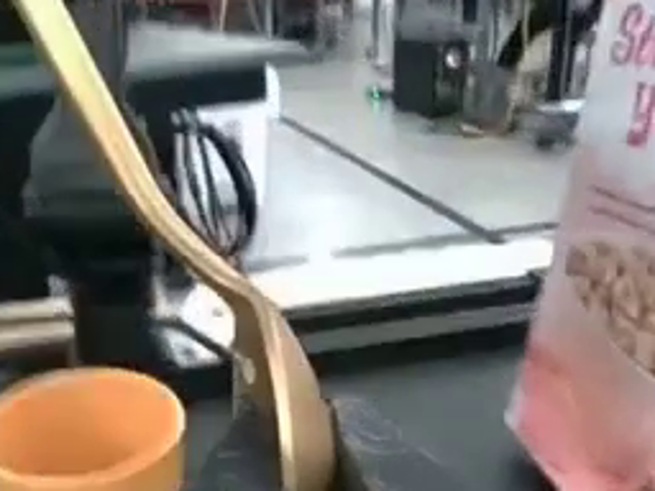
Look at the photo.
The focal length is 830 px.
* **estimated 3D distance, pixel <594, 405> to pixel <108, 407>:** 24 centimeters
* **pixel <436, 292> compared to pixel <395, 448>, nearer:** pixel <395, 448>
* **farther item, pixel <441, 443> vs pixel <108, 407>:** pixel <441, 443>
